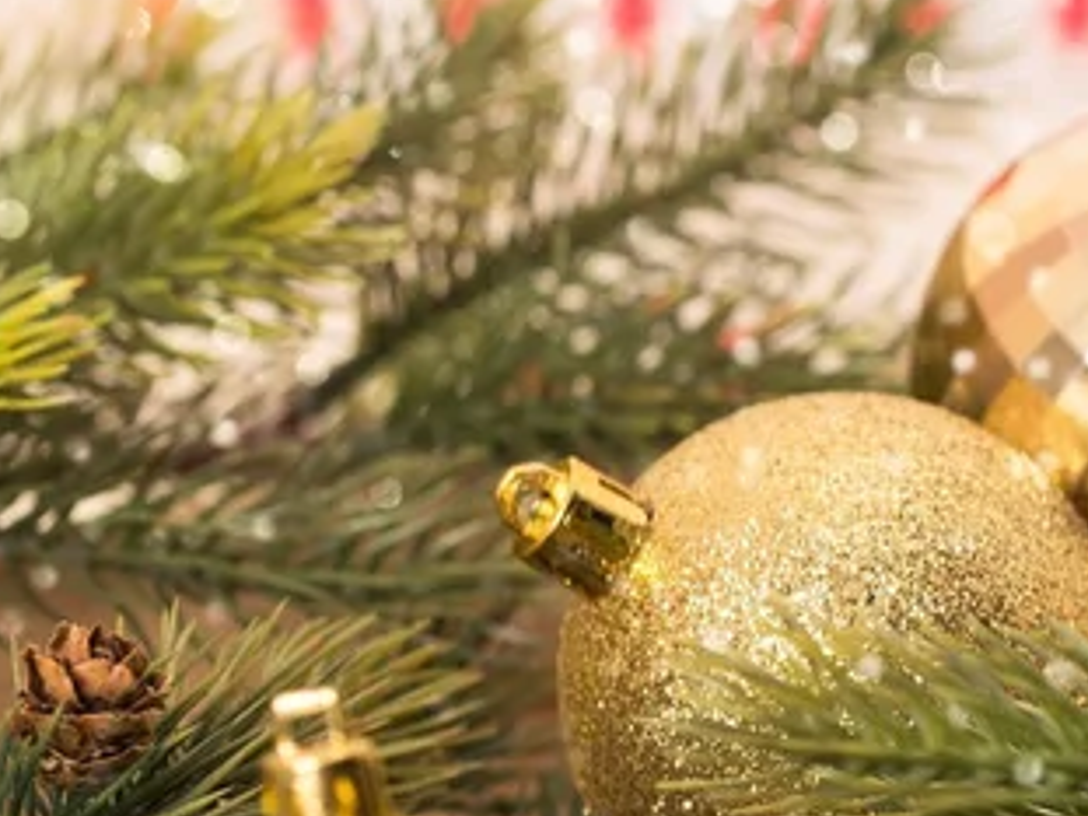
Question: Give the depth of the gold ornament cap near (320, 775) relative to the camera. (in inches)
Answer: 12 in

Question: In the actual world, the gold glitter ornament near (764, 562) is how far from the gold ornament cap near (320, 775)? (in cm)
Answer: 6 cm

